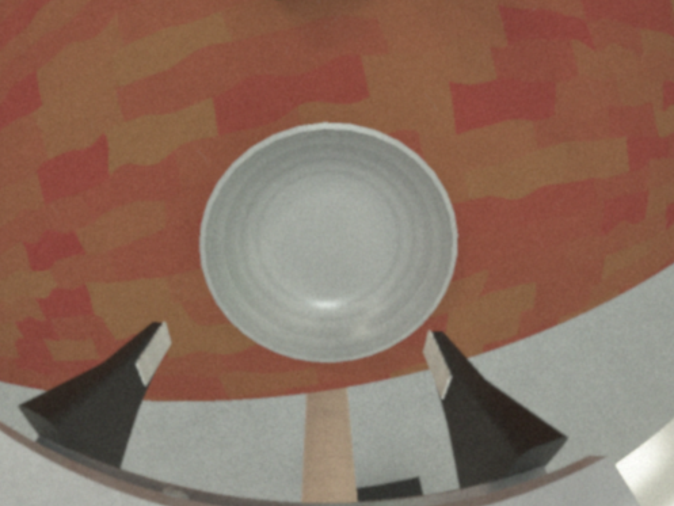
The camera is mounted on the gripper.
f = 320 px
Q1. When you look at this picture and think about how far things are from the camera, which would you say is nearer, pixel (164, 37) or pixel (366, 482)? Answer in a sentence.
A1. Between pixel (366, 482) and pixel (164, 37), the nearer to the camera turns out to be pixel (164, 37).

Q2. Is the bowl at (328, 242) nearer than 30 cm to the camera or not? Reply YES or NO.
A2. YES

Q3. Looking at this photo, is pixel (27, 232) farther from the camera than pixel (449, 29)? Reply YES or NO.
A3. YES

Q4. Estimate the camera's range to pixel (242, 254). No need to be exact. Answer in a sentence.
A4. Relative to the camera, pixel (242, 254) sits at a depth of 20 cm.

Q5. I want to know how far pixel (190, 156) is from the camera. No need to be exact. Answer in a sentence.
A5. Pixel (190, 156) lies at roughly 18 cm from the camera.

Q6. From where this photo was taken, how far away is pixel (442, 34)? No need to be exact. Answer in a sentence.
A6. The z-distance from the camera to pixel (442, 34) is 16 cm.

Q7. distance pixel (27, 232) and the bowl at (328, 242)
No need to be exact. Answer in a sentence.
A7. The direct distance between pixel (27, 232) and the bowl at (328, 242) works out to 28 cm.

